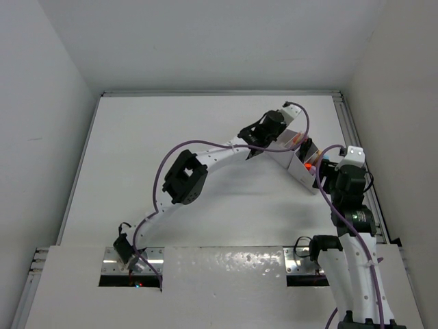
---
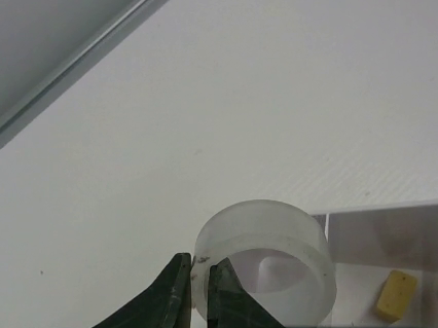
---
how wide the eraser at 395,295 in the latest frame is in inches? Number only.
0.6
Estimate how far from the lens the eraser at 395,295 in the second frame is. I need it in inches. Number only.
8.3
